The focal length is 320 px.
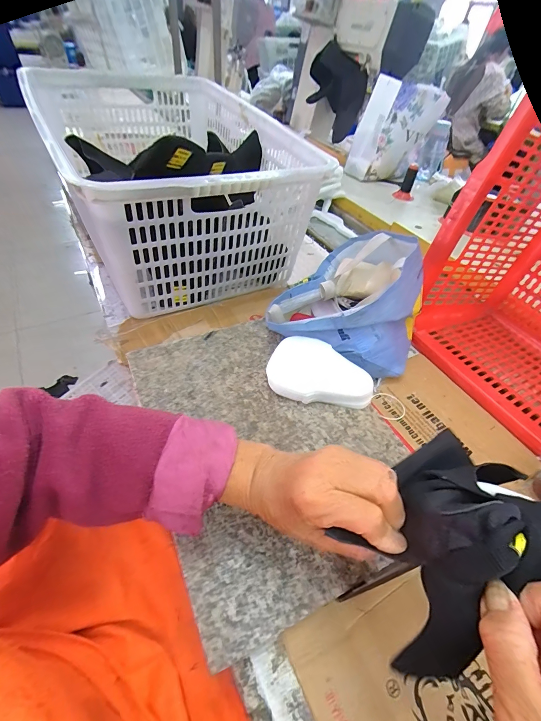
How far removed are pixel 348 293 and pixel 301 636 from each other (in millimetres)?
483

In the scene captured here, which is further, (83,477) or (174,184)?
(174,184)

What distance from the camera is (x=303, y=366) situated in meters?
0.461

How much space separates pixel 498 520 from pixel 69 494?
0.274m

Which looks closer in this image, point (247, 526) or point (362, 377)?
point (247, 526)

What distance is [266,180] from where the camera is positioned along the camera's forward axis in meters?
0.463

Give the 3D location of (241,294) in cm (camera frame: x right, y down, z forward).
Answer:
(-5.7, -13.0, 63.9)

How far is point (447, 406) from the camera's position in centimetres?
50.7

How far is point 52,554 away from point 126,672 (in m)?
0.145

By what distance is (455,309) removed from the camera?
651mm

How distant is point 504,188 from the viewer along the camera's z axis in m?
0.489

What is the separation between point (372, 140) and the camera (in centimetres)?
106.6

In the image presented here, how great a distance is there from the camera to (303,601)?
30.2cm

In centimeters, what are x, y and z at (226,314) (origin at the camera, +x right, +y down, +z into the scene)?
(-8.1, -8.4, 59.8)

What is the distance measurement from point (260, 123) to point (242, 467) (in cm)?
72.3

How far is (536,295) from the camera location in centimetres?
62.2

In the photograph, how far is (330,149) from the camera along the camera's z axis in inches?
51.90

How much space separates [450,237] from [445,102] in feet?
2.712

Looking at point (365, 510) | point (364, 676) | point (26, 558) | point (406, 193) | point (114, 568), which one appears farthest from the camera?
point (406, 193)

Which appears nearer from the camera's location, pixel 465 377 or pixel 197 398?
pixel 197 398

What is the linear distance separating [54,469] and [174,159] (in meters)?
0.390

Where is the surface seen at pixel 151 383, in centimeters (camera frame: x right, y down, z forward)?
(-16.7, 3.2, 45.6)

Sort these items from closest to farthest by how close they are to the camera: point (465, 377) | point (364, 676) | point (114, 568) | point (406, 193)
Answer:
point (364, 676)
point (114, 568)
point (465, 377)
point (406, 193)
